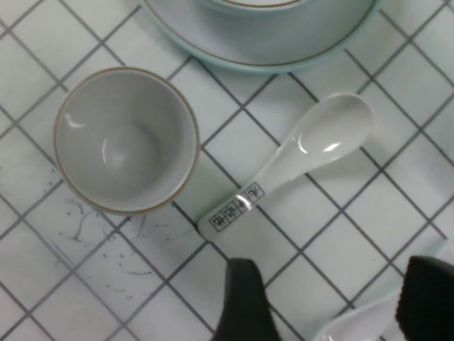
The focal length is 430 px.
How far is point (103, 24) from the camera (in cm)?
29.9
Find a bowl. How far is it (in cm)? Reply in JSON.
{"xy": [126, 135], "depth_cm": 29.2}
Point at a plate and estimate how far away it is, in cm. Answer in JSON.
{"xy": [272, 43], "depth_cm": 29.5}
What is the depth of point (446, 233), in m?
0.305
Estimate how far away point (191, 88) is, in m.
0.300
